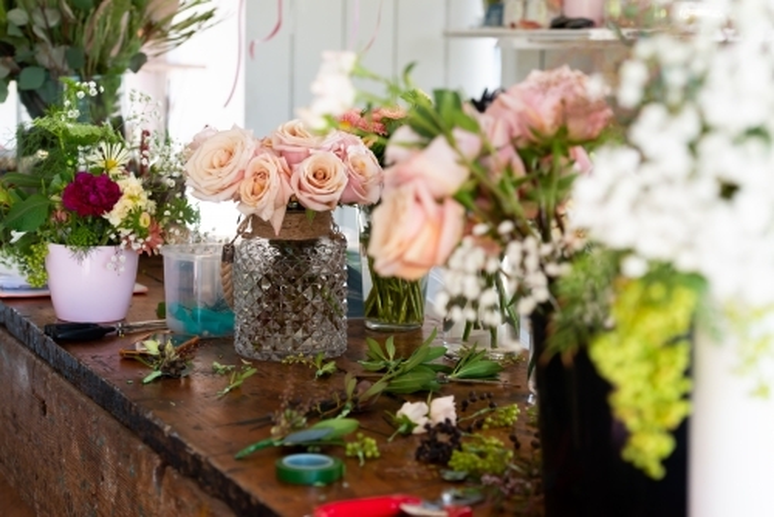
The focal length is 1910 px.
**Width across the bouquet of pink roses at [489, 194], please. Report lengths in cm. Roughly is fine.**
Probably around 21 centimetres.

**What's your best estimate of how long the roll of blue tape is (cm)? Roughly is fine.**
I'd put the roll of blue tape at 6 centimetres.

**Of the two, the roll of blue tape and the burlap twine on jar at [267, 231], which one is farther back?**
The burlap twine on jar sits farther back.

**real length of the burlap twine on jar at [267, 231] (cm)? Roughly is fine.**
Best guess, 14 centimetres.

**In the real world, how wide is the green foliage sprig at [649, 361] (cm)? Roughly is fine.**
I'd say 7 centimetres.

